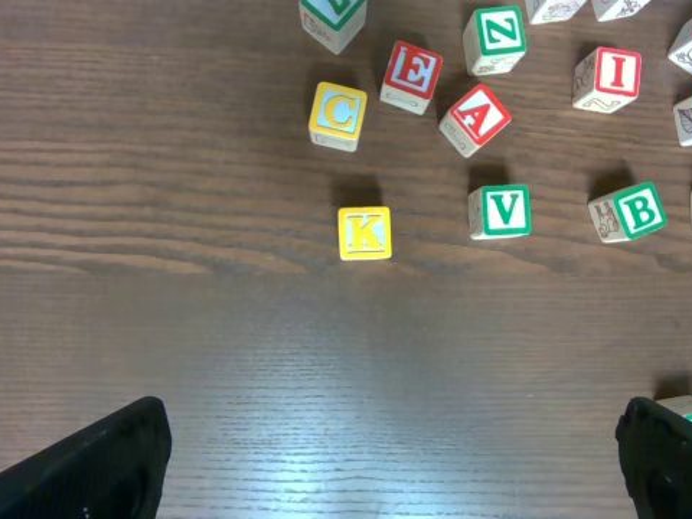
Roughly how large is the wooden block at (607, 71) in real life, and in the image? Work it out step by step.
Actual span: about 4.1 cm
Edge pixels: (604, 113), (610, 48)
Span in the image = sqrt((610 - 604)^2 + (113 - 48)^2) = 65 px
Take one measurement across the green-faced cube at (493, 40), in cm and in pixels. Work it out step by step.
Actual span: about 3.7 cm
Edge pixels: (465, 44), (525, 37)
Span in the image = sqrt((525 - 465)^2 + (44 - 37)^2) = 60 px
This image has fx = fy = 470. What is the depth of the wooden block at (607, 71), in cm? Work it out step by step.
Depth = focal length * actual span / span in the image = 470 * 4.1 / 65 = 29.6 cm
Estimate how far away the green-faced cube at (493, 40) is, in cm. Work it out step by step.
Depth = focal length * actual span / span in the image = 470 * 3.7 / 60 = 29.0 cm
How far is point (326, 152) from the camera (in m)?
0.303
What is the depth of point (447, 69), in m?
0.313
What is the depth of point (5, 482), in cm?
6.2
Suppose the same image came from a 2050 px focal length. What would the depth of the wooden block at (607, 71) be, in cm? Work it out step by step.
Depth = focal length * actual span / span in the image = 2050 * 4.1 / 65 = 129.3 cm
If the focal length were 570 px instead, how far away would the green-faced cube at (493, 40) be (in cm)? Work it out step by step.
Depth = focal length * actual span / span in the image = 570 * 3.7 / 60 = 35.1 cm
